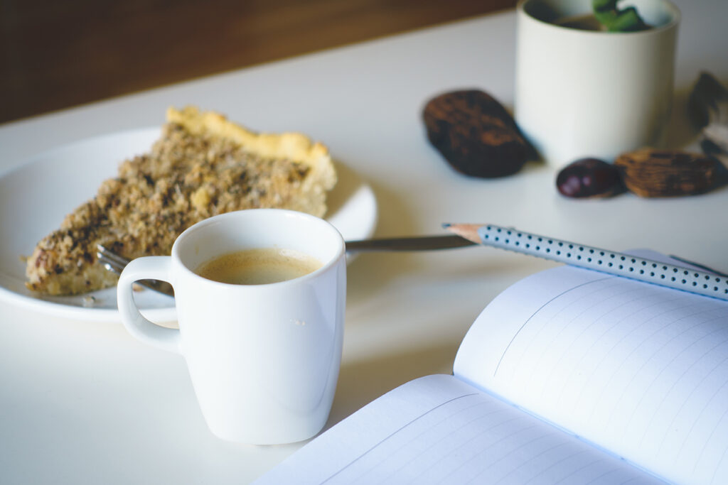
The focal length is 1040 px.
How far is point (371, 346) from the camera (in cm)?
38.1
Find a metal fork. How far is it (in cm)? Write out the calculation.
Position in the image: (352, 246)
Edge pixels: (108, 269), (472, 243)
Size in pixels = √((472 − 108)² + (269 − 243)²) = 365 px
Real size ≈ 14.3 cm
Depth = focal length × real size / size in pixels = 1040 × 14.3 / 365 = 40.7 cm
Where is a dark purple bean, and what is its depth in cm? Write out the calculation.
Position in the image: (589, 179)
Edge pixels: (556, 179), (621, 179)
Size in pixels = 621 − 556 = 65 px
Real size ≈ 3.0 cm
Depth = focal length × real size / size in pixels = 1040 × 3.0 / 65 = 48.0 cm
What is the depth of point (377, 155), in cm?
52.8
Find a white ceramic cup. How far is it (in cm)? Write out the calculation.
Position in the image: (252, 324)
Edge pixels: (211, 217), (296, 440)
Size in pixels = √((296 − 211)² + (440 − 217)²) = 239 px
Real size ≈ 7.5 cm
Depth = focal length × real size / size in pixels = 1040 × 7.5 / 239 = 32.6 cm
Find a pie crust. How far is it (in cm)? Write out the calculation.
Position in the image: (180, 195)
Edge pixels: (28, 261), (320, 143)
Size in pixels = √((320 − 28)² + (261 − 143)²) = 315 px
Real size ≈ 13.2 cm
Depth = focal length × real size / size in pixels = 1040 × 13.2 / 315 = 43.6 cm
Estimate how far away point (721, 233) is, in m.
0.444
